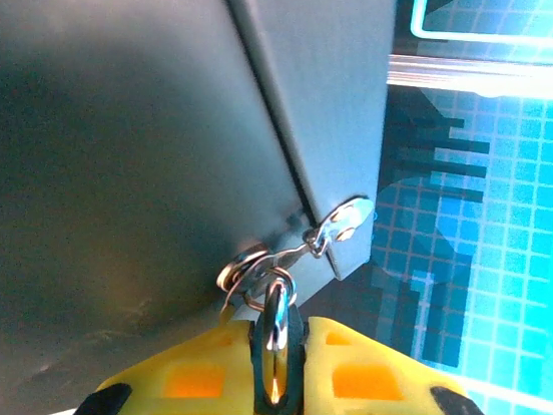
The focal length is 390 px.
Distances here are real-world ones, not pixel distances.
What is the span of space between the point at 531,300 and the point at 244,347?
66.6 cm

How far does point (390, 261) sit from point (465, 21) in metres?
0.392

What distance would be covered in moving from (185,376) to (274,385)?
0.053 feet

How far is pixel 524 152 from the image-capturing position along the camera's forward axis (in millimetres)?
646

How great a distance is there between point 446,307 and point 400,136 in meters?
0.300

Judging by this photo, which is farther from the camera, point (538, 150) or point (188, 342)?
point (538, 150)

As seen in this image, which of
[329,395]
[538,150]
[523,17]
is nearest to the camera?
[329,395]

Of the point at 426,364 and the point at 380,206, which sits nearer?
the point at 426,364

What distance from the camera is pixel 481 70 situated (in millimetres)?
664

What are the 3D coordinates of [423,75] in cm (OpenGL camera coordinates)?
(26.4, 23.7, -69.4)

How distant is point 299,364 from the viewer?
72mm

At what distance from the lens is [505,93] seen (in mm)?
671

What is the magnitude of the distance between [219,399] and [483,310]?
65.8 cm

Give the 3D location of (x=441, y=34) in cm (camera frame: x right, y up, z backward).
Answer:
(26.6, 27.9, -62.1)

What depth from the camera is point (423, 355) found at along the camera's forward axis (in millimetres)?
618

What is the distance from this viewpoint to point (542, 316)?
0.590 metres

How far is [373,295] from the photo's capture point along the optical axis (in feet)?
2.148

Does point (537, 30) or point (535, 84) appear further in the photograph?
point (535, 84)

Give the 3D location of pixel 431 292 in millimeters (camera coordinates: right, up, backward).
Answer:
(251, -137, -635)

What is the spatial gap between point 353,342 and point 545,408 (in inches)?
26.30

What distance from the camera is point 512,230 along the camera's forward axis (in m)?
0.626

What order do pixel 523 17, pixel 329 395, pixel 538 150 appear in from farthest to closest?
pixel 538 150
pixel 523 17
pixel 329 395

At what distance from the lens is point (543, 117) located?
0.649 metres
